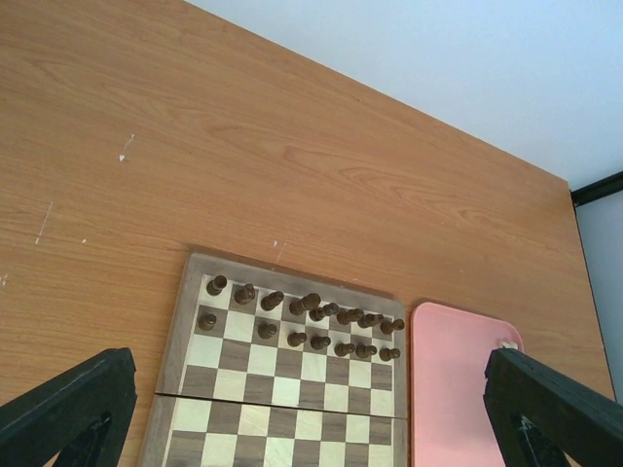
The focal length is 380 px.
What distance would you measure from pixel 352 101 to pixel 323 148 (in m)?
0.12

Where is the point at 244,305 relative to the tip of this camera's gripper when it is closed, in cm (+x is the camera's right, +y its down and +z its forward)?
(-6.9, 4.2, 32.0)

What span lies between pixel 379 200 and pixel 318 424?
330mm

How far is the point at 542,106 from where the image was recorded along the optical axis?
673 millimetres

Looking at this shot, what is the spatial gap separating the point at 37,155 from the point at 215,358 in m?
0.28

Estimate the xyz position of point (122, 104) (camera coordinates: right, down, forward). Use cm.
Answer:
(-22.5, -15.9, 45.7)

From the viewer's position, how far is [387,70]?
0.64 meters

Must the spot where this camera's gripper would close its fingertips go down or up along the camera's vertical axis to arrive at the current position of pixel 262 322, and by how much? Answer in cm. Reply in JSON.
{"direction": "down", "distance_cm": 6.1}

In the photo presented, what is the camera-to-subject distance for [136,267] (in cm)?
40.2

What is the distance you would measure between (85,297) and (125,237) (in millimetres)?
72

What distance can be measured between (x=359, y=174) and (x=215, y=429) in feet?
1.31

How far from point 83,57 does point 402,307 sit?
51.0 centimetres

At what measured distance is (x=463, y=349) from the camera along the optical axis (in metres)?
0.56

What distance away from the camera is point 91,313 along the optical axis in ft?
1.21

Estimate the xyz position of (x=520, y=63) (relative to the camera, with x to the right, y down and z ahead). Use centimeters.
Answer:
(33.7, -27.3, 59.7)

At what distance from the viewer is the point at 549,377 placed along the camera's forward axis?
7.4 centimetres

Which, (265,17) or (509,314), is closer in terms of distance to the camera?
(265,17)

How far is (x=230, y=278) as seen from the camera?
41.8 cm

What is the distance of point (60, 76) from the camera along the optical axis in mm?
436

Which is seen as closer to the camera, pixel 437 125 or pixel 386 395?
pixel 386 395

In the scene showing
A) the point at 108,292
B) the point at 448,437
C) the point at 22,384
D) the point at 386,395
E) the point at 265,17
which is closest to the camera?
the point at 22,384

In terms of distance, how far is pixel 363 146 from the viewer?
615mm

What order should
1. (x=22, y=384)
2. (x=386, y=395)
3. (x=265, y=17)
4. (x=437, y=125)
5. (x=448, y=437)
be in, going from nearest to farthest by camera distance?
(x=22, y=384) < (x=386, y=395) < (x=448, y=437) < (x=265, y=17) < (x=437, y=125)

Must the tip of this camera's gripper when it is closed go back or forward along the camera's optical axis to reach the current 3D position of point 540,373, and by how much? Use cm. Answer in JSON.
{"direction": "back", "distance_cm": 1.9}

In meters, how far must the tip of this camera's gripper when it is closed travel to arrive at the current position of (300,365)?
0.34

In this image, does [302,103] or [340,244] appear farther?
[302,103]

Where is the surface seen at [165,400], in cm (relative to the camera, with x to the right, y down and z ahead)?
(-13.1, 15.3, 35.0)
